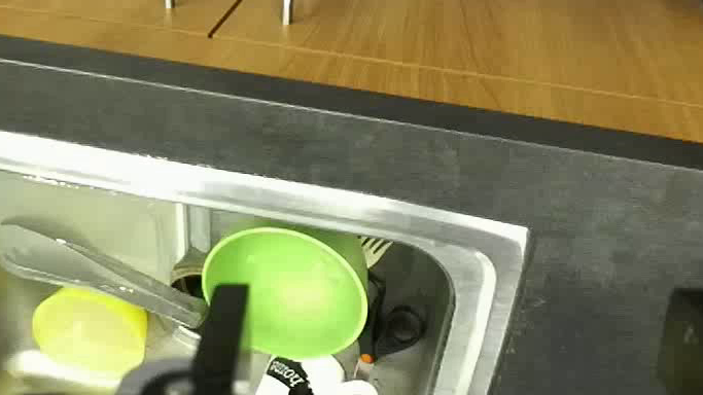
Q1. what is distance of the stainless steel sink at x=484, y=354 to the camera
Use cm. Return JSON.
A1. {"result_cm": 57}

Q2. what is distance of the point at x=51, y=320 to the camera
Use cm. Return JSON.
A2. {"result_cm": 77}

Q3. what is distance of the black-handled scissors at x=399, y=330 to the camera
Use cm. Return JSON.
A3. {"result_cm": 72}

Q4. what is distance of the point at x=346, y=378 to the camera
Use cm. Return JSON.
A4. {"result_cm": 77}

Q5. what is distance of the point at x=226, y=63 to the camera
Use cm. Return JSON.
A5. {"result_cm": 59}

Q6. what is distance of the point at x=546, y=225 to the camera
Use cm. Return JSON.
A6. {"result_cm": 50}

